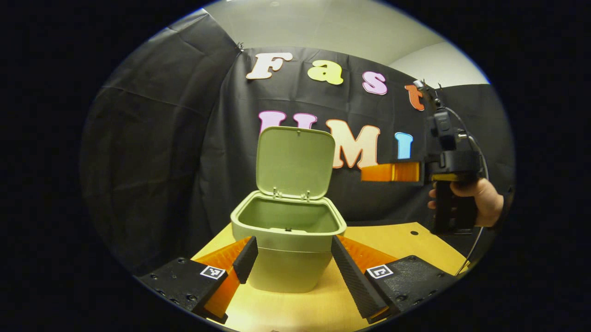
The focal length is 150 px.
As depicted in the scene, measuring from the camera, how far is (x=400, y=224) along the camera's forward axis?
62.4cm

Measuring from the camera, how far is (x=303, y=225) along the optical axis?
0.377 metres

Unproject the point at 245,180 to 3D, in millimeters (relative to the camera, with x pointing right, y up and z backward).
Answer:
(-279, -77, -770)

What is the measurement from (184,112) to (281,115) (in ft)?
1.630

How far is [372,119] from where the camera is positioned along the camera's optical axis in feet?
2.342

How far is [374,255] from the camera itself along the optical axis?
84 millimetres

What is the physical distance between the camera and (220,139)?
2.429ft

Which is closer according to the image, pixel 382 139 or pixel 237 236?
pixel 237 236

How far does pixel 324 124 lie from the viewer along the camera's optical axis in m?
0.716

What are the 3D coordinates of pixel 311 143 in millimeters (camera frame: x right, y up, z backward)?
(36, 65, -332)

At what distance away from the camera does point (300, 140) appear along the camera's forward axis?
330 mm

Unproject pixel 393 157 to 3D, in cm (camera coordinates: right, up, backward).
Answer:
(56.8, 7.5, -71.3)

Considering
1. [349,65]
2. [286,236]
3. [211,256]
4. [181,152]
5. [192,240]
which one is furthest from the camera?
[349,65]

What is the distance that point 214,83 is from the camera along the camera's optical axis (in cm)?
61.1

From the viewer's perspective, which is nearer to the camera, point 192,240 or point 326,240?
point 326,240

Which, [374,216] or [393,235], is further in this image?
[374,216]

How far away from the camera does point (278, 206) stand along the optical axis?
0.364m

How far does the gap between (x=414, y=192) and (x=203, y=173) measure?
4.342ft

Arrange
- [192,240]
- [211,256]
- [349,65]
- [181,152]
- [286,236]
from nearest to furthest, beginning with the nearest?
[211,256] → [286,236] → [181,152] → [192,240] → [349,65]

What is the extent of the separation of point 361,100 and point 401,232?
87.4 cm

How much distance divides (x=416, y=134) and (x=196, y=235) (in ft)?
5.074

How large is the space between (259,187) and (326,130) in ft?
1.705

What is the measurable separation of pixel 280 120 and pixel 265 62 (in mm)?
516
